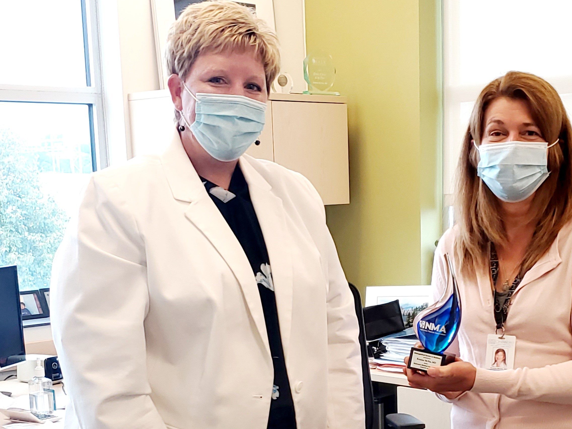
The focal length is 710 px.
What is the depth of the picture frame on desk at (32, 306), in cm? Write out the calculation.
Opposite edges: (33, 290), (35, 318)
Real size: about 12.5 cm
Size in the image = sqrt((35 - 33)^2 + (318 - 290)^2) = 28 px
Depth = focal length * real size / size in the image = 710 * 12.5 / 28 = 317.0 cm
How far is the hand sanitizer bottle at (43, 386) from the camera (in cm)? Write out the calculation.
Opposite edges: (39, 358), (42, 414)
Real size: about 18.2 cm
Size in the image = sqrt((42 - 39)^2 + (414 - 358)^2) = 56 px
Depth = focal length * real size / size in the image = 710 * 18.2 / 56 = 230.8 cm
